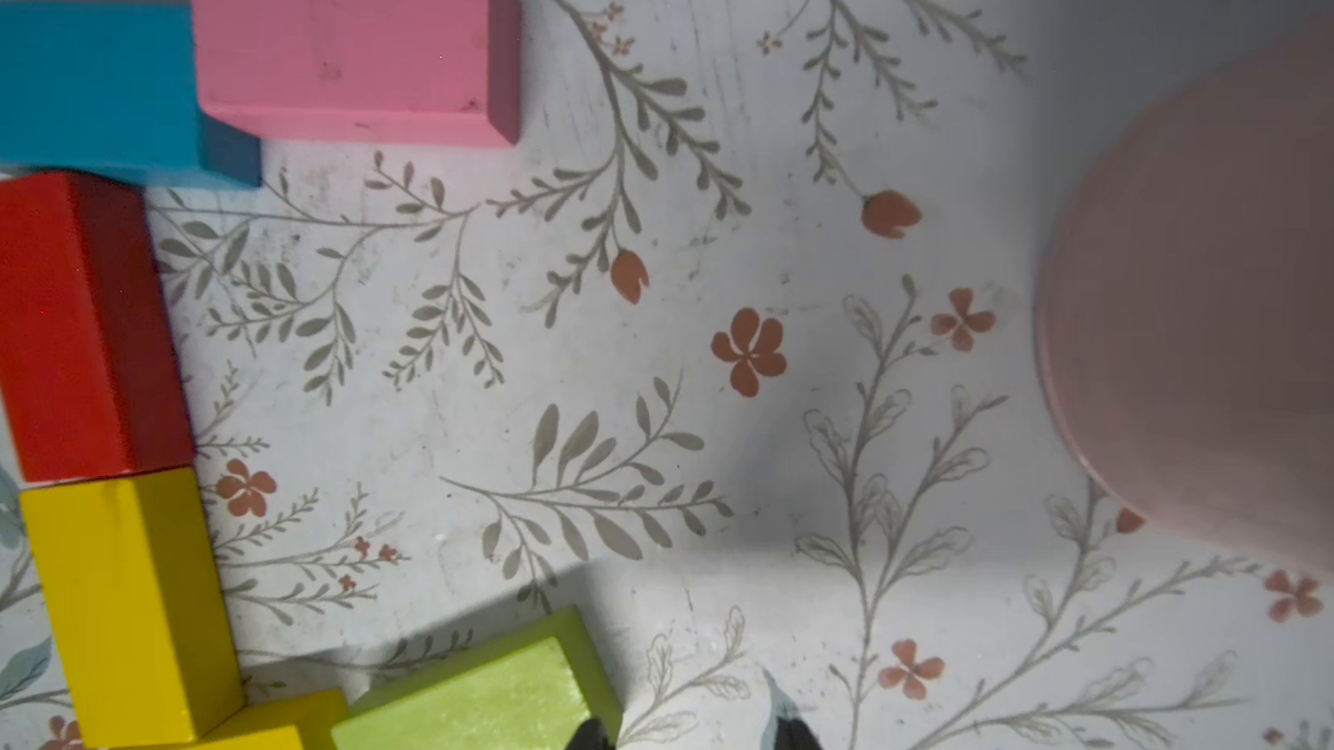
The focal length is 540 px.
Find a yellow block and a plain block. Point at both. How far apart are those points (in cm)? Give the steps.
Yellow block: at (118, 534), depth ≈ 12.2 cm
Plain block: at (332, 57), depth ≈ 10.6 cm
Gap across the image ≈ 10.8 cm
Depth gap = 12.2 - 10.6 = 1.6 cm
Distance = √(gap across the image² + depth gap²) = √(10.8² + 1.6²) = 10.9 cm
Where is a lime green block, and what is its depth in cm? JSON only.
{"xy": [460, 735], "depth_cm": 12.3}
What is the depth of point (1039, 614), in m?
0.127
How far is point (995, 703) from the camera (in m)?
0.131
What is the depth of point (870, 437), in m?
0.125
